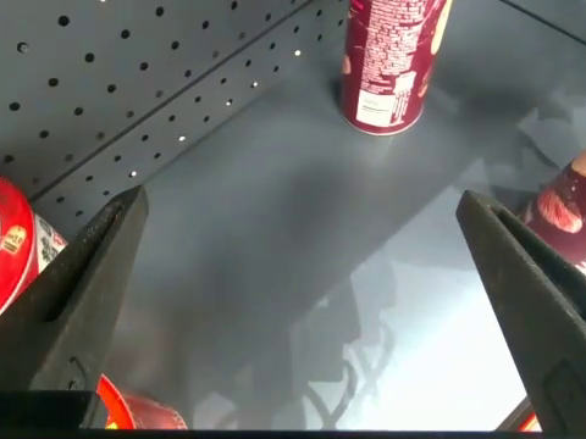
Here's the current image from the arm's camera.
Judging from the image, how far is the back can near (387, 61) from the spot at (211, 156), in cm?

14.8cm.

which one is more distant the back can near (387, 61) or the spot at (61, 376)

The back can near (387, 61).

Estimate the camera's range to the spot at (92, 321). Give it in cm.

8.3cm.

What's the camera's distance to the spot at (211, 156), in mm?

317mm.

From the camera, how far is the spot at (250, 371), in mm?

248mm.

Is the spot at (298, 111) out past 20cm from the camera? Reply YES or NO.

YES.

